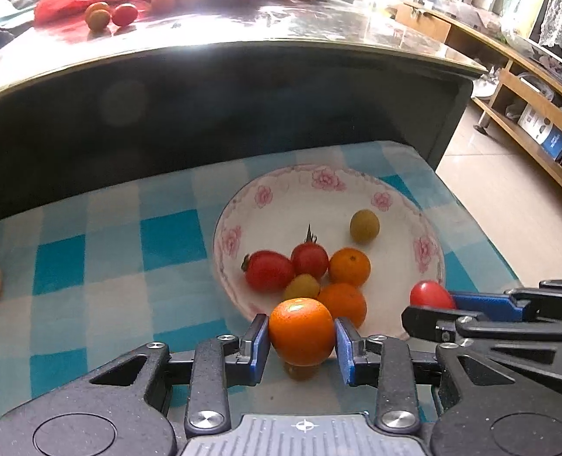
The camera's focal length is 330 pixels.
Q1. What's the depth to pixel x=220, y=87? [cm] Round it. Leave out the unit.
A1. 27

Q2. Please report the distance between the lens and pixel x=545, y=142. [cm] Round it. Leave out the unit.
A2. 91

Q3. If I drew a straight line from pixel x=289, y=68 to pixel x=545, y=142, how long would it be? [cm] Round it. Leave out the unit.
A3. 120

